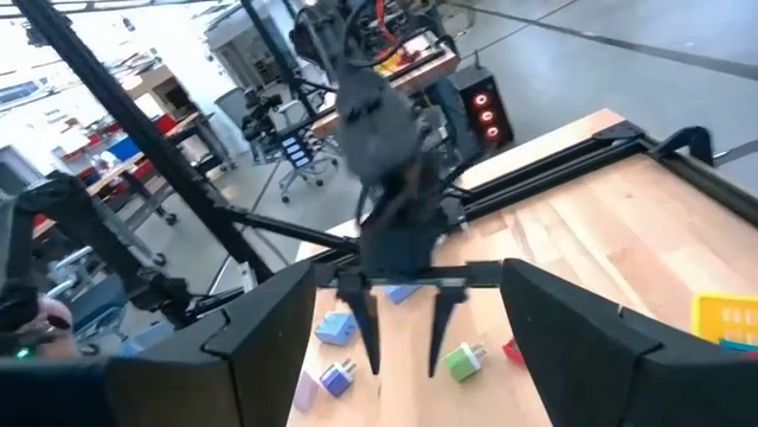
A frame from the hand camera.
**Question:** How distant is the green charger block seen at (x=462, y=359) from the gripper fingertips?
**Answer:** It's 15.0 in.

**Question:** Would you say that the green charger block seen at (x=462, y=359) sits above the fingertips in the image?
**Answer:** No.

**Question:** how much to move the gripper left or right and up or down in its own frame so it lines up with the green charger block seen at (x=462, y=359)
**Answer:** Move 3.4 in right and 10.4 in down.

